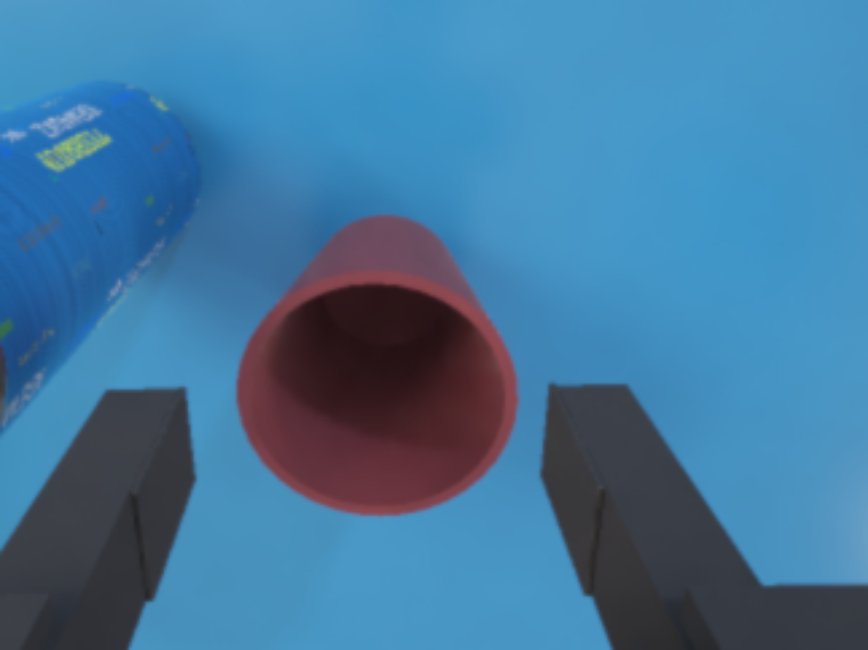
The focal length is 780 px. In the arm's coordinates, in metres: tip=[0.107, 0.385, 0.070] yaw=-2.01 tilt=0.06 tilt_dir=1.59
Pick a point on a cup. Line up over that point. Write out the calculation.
Cup: pixel (377, 377)
Where the gripper would land: (386, 229)
Offset right in the image: about -0.002 m
Offset up in the image: about -0.043 m
Image right, in the arm's axes = (cos(yaw), sin(yaw)) = (cos(-2.01), sin(-2.01)) = (-0.425, -0.905)
Image up, in the arm's axes = (-sin(yaw), cos(yaw)) = (0.905, -0.425)
Move = offset right * image right + offset up * image up = -0.002 * (-0.425, -0.905) + (-0.043) * (0.905, -0.425) = (-0.038, 0.020) m
Target = tip + move = (0.107, 0.385) + (-0.038, 0.020) = (0.069, 0.405) m
Distance to move = sqrt((-0.038)^2 + 0.020^2) = 0.043 m
Lined up already (within 0.02 m)? 0.043 >= 0.02, so no
